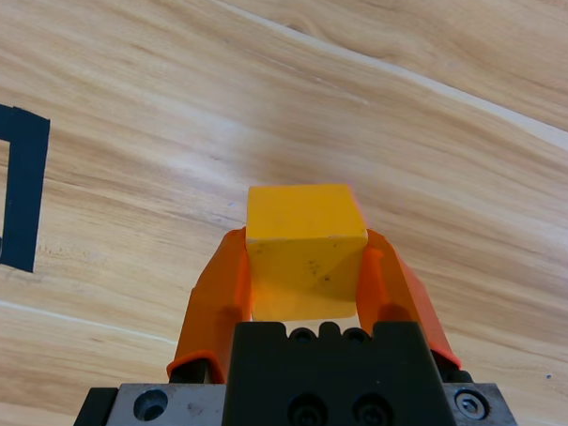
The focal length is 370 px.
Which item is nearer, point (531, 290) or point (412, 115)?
point (412, 115)

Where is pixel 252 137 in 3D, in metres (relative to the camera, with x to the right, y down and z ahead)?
(-0.019, -0.044, 0.216)

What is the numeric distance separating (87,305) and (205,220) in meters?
0.104

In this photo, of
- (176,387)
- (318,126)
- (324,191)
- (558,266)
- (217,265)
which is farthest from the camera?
(558,266)

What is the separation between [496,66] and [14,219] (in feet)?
0.988

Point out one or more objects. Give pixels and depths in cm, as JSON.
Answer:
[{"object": "yellow cube", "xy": [307, 251], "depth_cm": 12.6}]

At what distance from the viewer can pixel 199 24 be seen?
0.195 meters

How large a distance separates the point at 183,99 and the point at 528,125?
20.6cm

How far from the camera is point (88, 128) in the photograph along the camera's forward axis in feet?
0.688

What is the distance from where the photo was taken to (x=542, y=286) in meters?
0.263

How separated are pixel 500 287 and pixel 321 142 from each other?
17.1 centimetres

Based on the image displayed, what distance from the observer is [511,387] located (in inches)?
11.67

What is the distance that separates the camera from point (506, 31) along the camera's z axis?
203mm

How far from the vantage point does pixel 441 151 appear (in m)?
0.225

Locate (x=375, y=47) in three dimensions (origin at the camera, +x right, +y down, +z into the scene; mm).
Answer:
(50, -91, 203)

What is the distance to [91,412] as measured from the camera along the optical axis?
0.076 metres

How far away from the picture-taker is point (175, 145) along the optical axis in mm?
216

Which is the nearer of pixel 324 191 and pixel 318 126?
pixel 324 191
